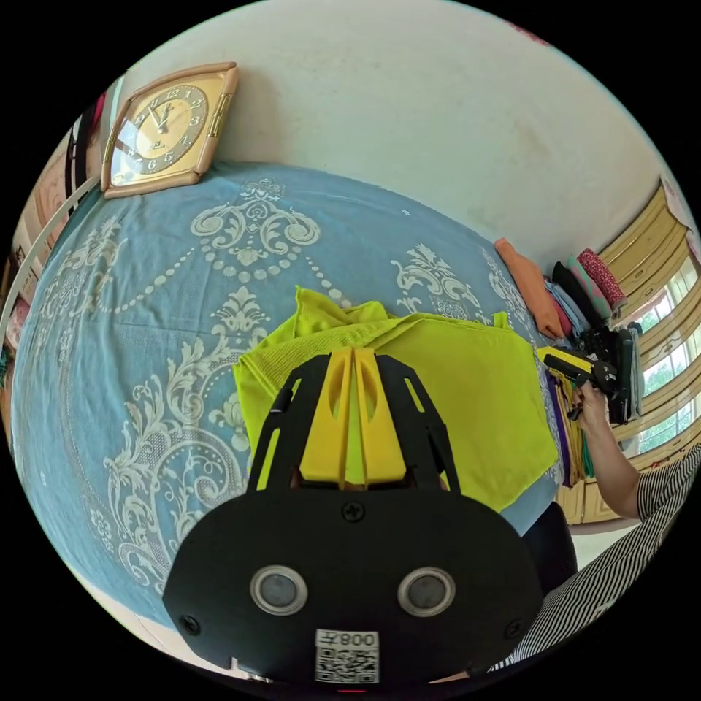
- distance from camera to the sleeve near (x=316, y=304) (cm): 27
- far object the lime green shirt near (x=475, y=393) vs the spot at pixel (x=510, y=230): spot at pixel (x=510, y=230)
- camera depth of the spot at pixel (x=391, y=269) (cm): 41
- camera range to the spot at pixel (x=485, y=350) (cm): 40
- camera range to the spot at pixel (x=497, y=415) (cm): 35
